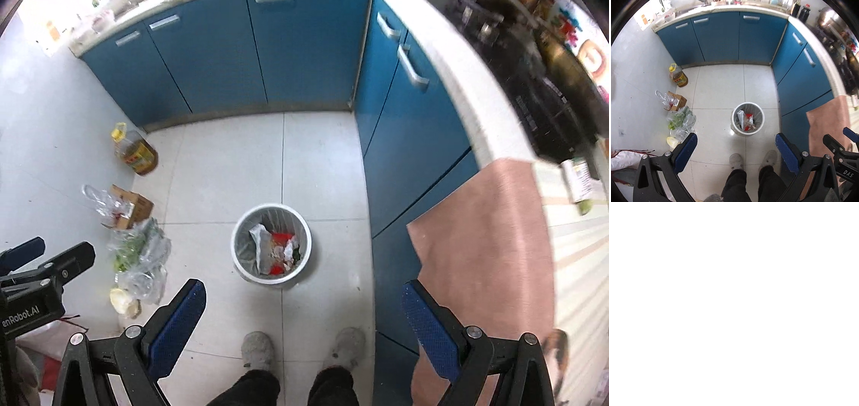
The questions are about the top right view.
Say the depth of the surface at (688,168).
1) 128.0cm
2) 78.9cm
2
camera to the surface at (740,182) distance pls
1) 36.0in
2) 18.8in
2
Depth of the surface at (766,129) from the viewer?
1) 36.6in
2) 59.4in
1
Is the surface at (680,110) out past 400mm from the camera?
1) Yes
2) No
1
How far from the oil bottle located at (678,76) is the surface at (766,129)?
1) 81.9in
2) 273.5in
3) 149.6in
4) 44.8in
4
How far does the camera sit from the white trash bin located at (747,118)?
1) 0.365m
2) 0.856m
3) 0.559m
2
